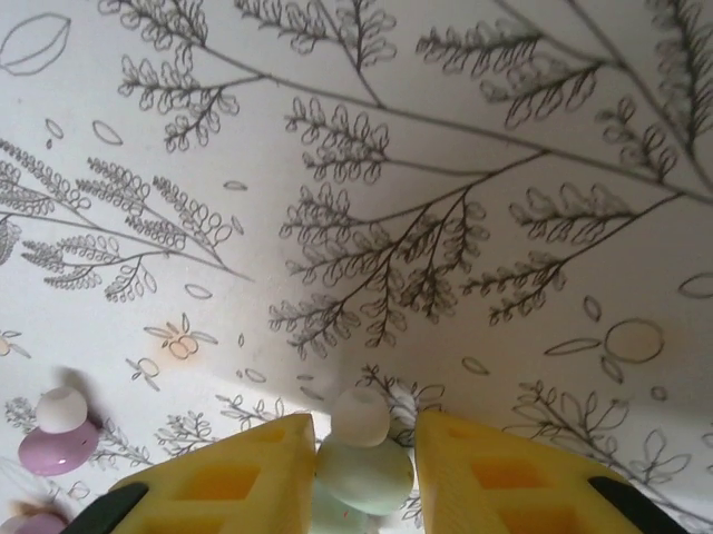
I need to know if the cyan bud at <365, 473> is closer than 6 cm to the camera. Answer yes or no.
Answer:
No.
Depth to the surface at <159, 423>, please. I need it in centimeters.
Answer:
11.8 cm.
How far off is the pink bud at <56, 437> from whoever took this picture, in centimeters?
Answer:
11.6 cm.
